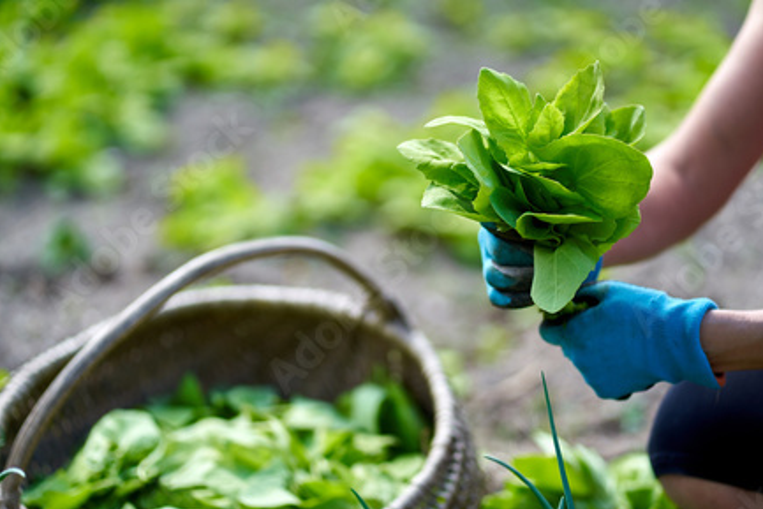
Jaw opening for the blue rubber glove @ 633,339? Roughly is fine. Spell it out.
Nine centimetres
